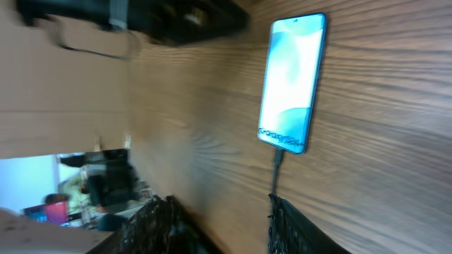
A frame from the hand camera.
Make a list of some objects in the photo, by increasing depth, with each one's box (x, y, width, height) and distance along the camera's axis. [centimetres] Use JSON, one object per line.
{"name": "blue smartphone", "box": [258, 13, 69, 141], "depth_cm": 26.6}
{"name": "black charging cable", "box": [271, 148, 14, 47], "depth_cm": 30.0}
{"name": "black charging cable", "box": [42, 15, 98, 46], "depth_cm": 69.0}

